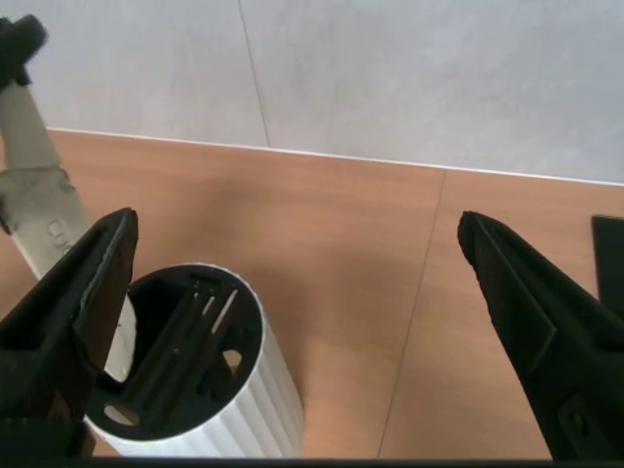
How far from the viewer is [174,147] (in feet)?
2.876

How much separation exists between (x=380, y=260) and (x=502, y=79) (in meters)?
0.286

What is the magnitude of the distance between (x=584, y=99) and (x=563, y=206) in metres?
0.153

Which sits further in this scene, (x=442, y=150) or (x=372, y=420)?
(x=442, y=150)

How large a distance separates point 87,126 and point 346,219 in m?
0.687

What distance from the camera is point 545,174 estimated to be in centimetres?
66.5

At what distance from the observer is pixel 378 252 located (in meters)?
0.629

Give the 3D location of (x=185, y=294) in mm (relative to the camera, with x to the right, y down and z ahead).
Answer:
(-107, 50, 347)

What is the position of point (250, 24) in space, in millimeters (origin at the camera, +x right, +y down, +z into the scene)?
(-94, -317, 630)

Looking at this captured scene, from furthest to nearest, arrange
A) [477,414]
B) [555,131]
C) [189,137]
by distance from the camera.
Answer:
[189,137], [555,131], [477,414]

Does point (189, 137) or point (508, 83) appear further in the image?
point (189, 137)

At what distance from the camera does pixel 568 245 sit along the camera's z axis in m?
0.607

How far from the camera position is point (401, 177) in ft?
2.327

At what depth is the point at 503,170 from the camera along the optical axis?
68.0cm

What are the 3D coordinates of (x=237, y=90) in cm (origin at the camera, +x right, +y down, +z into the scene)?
(-13.2, -25.2, 73.0)

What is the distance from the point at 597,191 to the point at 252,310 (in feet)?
1.870

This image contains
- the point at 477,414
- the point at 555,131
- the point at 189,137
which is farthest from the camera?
the point at 189,137

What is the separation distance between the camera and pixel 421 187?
691 millimetres

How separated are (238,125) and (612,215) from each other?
23.75 inches

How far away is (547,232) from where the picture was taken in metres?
0.625

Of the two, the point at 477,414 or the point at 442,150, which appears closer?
the point at 477,414

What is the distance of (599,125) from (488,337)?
321 mm

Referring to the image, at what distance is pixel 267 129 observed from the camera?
30.54 inches
